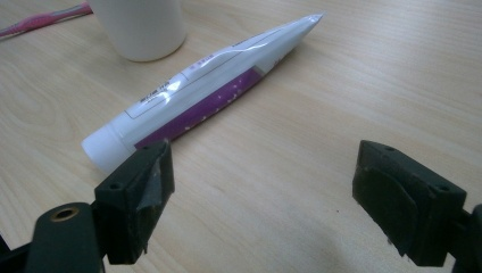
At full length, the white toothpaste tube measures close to 18.7 centimetres.
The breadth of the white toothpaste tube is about 3.4 centimetres.
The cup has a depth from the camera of 19.7 centimetres.
